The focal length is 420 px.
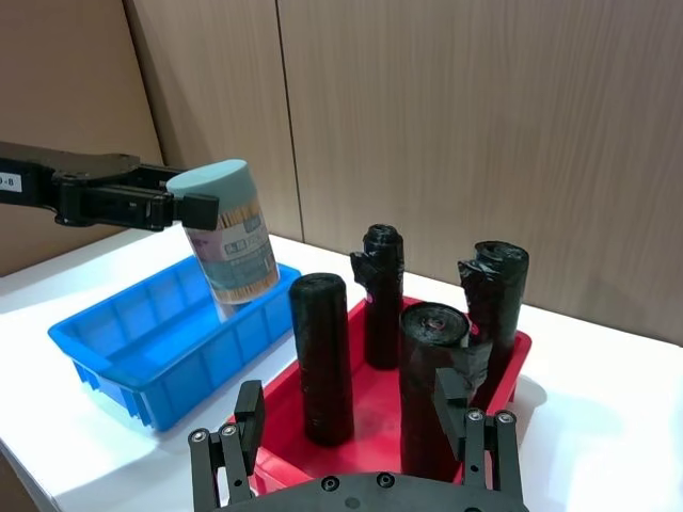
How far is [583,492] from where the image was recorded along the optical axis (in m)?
0.335

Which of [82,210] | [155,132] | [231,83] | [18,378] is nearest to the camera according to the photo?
[82,210]

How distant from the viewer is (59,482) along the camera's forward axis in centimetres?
37.2

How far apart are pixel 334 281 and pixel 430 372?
0.102 metres

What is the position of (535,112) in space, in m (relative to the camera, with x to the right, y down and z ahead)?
(0.217, -0.160, 0.464)

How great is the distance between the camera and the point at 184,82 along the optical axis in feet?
2.616

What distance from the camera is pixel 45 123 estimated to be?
732 mm

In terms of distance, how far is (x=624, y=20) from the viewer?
1.272 ft

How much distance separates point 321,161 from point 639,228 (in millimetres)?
440

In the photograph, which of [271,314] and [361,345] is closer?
[361,345]

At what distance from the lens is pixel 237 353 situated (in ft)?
1.550

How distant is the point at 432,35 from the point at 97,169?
0.420 metres

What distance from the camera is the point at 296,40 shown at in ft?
2.015

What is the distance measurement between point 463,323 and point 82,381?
43.2 centimetres

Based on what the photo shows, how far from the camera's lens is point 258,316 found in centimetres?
48.9

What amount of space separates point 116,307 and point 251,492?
46.2cm

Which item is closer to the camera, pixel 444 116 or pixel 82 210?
pixel 82 210

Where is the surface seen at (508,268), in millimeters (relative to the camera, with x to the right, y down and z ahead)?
(136, 9, 339)

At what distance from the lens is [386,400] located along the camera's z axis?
0.428 metres

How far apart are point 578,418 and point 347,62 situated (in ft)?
1.675

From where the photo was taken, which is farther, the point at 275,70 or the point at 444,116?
the point at 275,70

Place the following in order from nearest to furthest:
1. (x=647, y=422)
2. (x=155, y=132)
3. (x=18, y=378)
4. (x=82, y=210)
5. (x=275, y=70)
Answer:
(x=82, y=210) < (x=647, y=422) < (x=18, y=378) < (x=275, y=70) < (x=155, y=132)

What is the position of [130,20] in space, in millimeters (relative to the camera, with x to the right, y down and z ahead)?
(-406, -459, 810)
